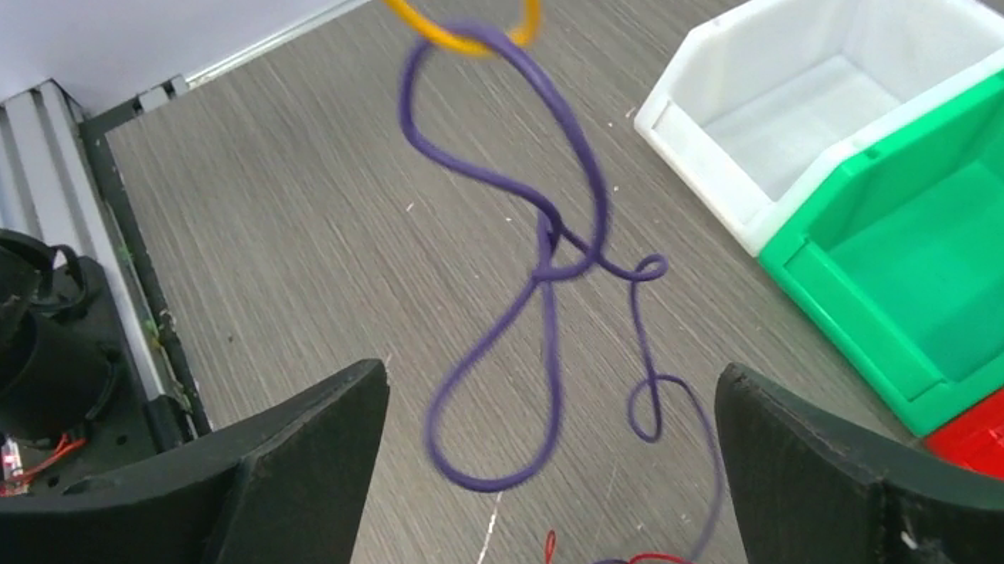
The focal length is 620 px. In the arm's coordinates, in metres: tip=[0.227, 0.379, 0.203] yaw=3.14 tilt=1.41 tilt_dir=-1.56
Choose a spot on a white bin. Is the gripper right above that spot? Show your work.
White bin: pixel (811, 71)
Spot straight below the gripper: (586, 524)
Error right in the image ≈ 0.169 m
Error up in the image ≈ 0.296 m
Image right, in the arm's axes = (cos(yaw), sin(yaw)) = (cos(3.14), sin(3.14)) = (-1.000, 0.002)
Image up, in the arm's axes = (-sin(yaw), cos(yaw)) = (-0.002, -1.000)
Move = error right × image right + error up × image up = 0.169 × (-1.000, 0.002) + 0.296 × (-0.002, -1.000) = (-0.170, -0.296) m
Target = tip + move = (0.227, 0.379) + (-0.170, -0.296) = (0.057, 0.083) m
Distance to move = √((-0.170)² + (-0.296)²) = 0.341 m
Lined up (within 0.02 m)? 0.341 ≥ 0.02, so no
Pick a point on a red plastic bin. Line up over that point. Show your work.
Red plastic bin: pixel (994, 442)
Spot straight below the gripper: (586, 524)
Error right in the image ≈ 0.180 m
Error up in the image ≈ 0.019 m
Image right, in the arm's axes = (cos(yaw), sin(yaw)) = (cos(3.14), sin(3.14)) = (-1.000, 0.002)
Image up, in the arm's axes = (-sin(yaw), cos(yaw)) = (-0.002, -1.000)
Move = error right × image right + error up × image up = 0.180 × (-1.000, 0.002) + 0.019 × (-0.002, -1.000) = (-0.180, -0.019) m
Target = tip + move = (0.227, 0.379) + (-0.180, -0.019) = (0.047, 0.360) m
Distance to move = √((-0.180)² + (-0.019)²) = 0.181 m
Lined up before the move (within 0.02 m)? 0.181 ≥ 0.02, so no
